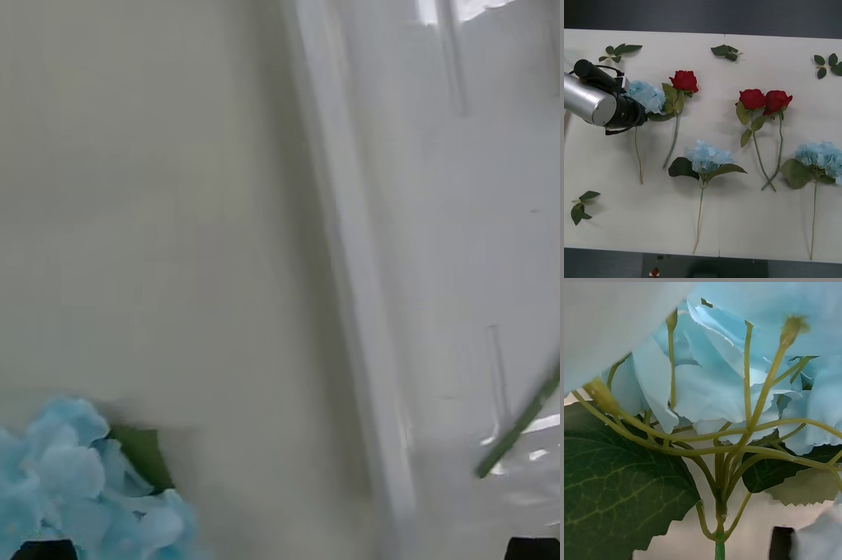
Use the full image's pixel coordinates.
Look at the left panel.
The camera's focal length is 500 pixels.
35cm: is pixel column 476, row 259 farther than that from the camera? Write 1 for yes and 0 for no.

0

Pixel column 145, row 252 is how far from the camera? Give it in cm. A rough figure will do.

Approximately 25cm.

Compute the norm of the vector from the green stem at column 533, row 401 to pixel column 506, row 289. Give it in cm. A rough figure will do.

Approximately 6cm.

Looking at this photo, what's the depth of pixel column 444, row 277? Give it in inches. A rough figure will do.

Approximately 10in.

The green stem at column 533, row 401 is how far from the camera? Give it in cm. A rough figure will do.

Approximately 25cm.

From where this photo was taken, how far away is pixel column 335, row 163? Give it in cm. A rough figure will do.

Approximately 21cm.

